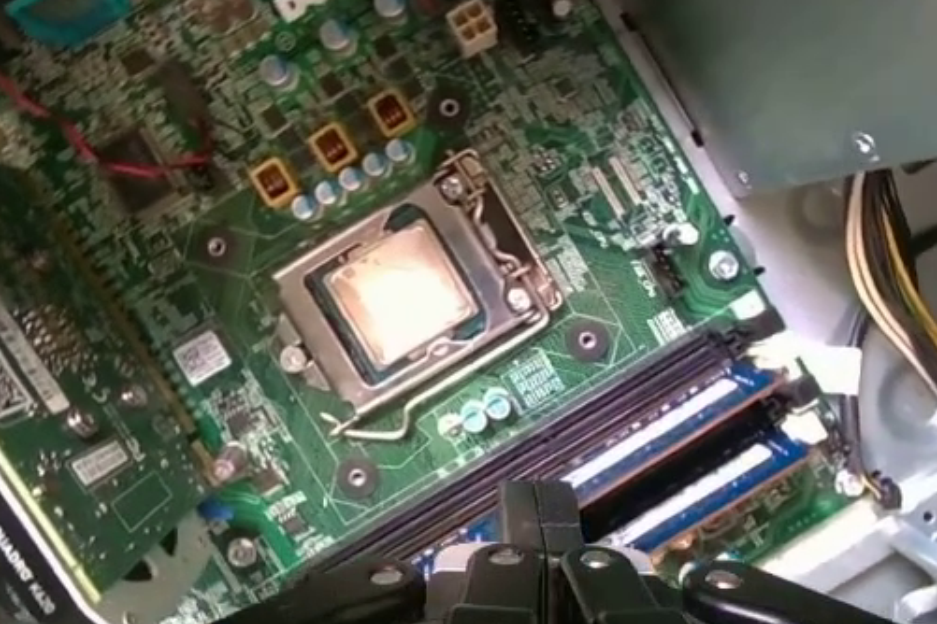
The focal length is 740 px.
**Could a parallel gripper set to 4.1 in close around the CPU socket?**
Yes.

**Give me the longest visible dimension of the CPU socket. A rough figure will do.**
About 3 in.

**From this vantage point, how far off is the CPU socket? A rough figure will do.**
About 8 in.

